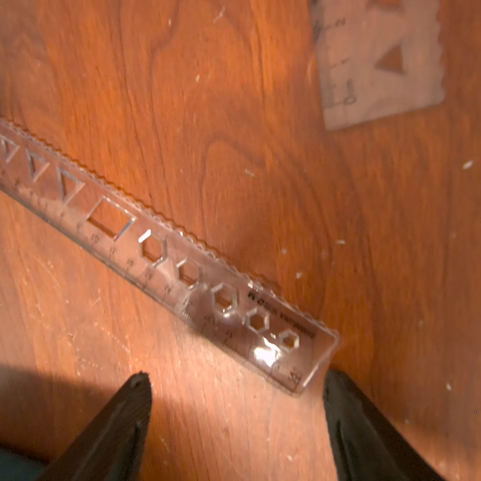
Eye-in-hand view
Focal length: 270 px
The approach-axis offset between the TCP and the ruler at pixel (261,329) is 1.4 centimetres.
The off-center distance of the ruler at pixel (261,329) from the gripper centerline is 0.7 centimetres right.
